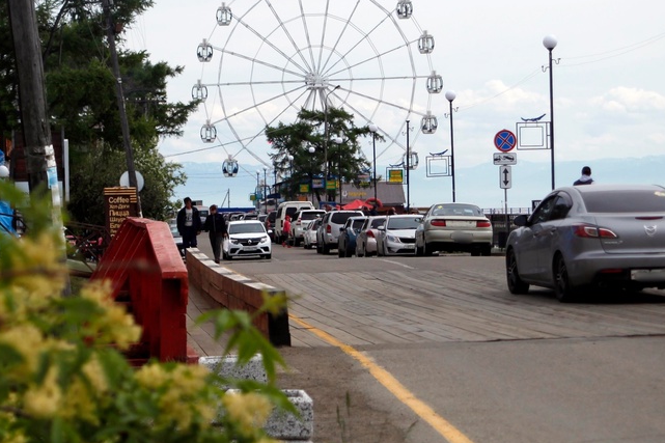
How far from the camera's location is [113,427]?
89.0 inches

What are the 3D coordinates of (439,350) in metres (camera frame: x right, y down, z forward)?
(1.06, 1.28, 12.28)

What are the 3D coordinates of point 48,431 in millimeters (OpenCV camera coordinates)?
(-534, 394, 2280)

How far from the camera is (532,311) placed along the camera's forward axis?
1619cm

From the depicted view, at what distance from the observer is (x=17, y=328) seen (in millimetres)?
2154

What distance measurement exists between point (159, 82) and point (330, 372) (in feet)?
177

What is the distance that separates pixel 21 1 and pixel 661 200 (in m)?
10.1

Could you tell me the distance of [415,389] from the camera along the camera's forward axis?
9933 millimetres

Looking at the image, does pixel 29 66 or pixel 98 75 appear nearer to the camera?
pixel 29 66

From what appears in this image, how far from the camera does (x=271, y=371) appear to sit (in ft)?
7.64

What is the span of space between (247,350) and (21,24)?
365 inches

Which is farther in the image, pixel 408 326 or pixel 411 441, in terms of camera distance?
pixel 408 326

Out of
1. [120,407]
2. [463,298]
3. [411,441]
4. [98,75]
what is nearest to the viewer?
[120,407]

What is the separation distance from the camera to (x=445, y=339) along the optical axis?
43.1 feet

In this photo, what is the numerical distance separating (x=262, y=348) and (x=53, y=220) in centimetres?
49

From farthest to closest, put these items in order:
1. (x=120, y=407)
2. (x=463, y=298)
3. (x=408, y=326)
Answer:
(x=463, y=298), (x=408, y=326), (x=120, y=407)

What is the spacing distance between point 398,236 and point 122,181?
11.8 meters

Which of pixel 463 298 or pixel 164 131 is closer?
pixel 463 298

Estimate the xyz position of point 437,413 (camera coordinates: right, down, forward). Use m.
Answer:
(0.75, 1.38, 8.90)

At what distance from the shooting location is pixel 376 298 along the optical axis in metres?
19.0

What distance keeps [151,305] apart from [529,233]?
491 inches

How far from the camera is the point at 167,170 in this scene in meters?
77.5

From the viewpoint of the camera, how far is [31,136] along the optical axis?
11372 mm
